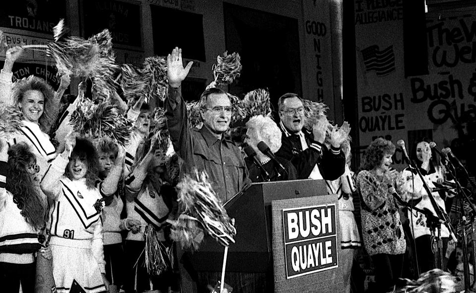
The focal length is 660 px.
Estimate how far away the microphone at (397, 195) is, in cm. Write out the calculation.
Opposite edges: (387, 184), (406, 206)
Real size parallel to the image plane ≈ 26.1 cm
Size in pixels = √((406 − 387)² + (206 − 184)²) = 29 px
Depth = focal length × real size / size in pixels = 660 × 26.1 / 29 = 594.0 cm
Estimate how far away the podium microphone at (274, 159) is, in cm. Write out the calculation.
Opposite edges: (260, 141), (285, 172)
Real size parallel to the image plane ≈ 19.3 cm
Size in pixels = √((285 − 260)² + (172 − 141)²) = 40 px
Depth = focal length × real size / size in pixels = 660 × 19.3 / 40 = 318.4 cm
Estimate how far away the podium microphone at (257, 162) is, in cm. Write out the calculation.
Opposite edges: (244, 144), (268, 181)
Real size parallel to the image plane ≈ 20.1 cm
Size in pixels = √((268 − 244)² + (181 − 144)²) = 44 px
Depth = focal length × real size / size in pixels = 660 × 20.1 / 44 = 301.5 cm
